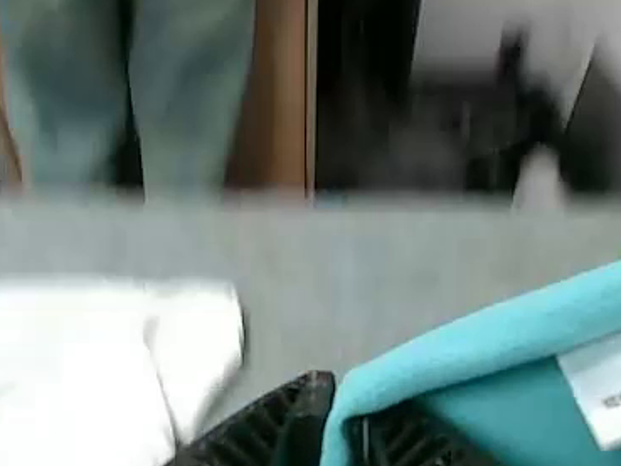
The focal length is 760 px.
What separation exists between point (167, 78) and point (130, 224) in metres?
0.588

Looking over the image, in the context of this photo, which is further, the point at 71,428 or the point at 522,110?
the point at 522,110

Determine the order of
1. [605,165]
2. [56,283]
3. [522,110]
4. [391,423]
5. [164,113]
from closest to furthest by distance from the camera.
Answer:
[391,423] → [56,283] → [164,113] → [605,165] → [522,110]

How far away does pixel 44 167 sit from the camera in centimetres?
118.8

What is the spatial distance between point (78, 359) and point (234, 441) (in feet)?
1.265

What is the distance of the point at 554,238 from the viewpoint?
57.0 centimetres

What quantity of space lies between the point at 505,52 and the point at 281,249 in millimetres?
1457

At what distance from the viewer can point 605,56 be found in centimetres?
141.0

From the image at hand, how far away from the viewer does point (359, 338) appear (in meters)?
0.496

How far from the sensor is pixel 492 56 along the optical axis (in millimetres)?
1868

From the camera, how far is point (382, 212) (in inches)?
22.92

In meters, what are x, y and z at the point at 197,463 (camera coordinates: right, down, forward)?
(-0.015, 0.031, 0.105)

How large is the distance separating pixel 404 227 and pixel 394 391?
45.8 centimetres

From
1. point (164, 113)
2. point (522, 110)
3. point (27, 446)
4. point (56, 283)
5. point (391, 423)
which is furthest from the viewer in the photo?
point (522, 110)

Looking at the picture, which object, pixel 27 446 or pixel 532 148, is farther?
pixel 532 148

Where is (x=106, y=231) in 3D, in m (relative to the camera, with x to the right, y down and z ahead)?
(-0.144, -0.001, 0.556)

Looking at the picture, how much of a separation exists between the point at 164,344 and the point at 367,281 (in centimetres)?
14.4

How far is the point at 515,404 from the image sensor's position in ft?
0.405

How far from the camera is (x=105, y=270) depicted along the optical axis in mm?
529

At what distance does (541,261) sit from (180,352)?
26.5cm

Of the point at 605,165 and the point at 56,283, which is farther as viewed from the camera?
the point at 605,165

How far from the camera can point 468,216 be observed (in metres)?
0.583

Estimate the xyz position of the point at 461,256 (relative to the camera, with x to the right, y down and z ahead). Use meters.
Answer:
(0.111, 0.017, 0.553)
